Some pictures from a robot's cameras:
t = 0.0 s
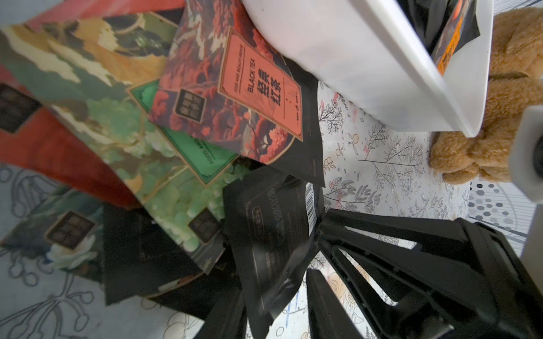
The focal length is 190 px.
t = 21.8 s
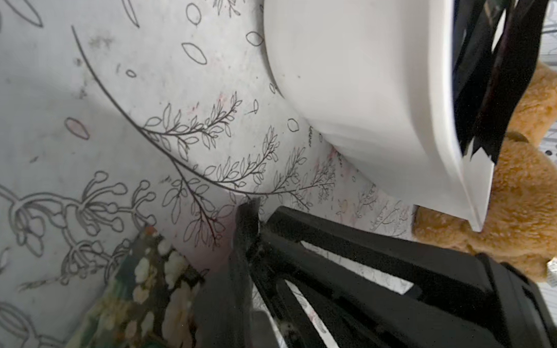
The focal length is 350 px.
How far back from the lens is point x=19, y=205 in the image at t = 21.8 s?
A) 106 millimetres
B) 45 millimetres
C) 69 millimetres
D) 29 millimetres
C)
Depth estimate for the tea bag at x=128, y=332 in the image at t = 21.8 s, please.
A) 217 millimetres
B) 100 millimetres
B)
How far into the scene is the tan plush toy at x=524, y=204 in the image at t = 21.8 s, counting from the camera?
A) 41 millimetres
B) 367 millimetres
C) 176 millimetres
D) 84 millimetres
B)
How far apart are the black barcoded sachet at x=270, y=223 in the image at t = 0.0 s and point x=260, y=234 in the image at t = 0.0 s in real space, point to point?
7 millimetres
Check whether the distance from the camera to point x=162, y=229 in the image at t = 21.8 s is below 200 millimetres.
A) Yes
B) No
A)
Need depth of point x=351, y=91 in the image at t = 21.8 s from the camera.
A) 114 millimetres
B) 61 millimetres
A)
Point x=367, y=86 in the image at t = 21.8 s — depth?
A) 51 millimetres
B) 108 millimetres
B)
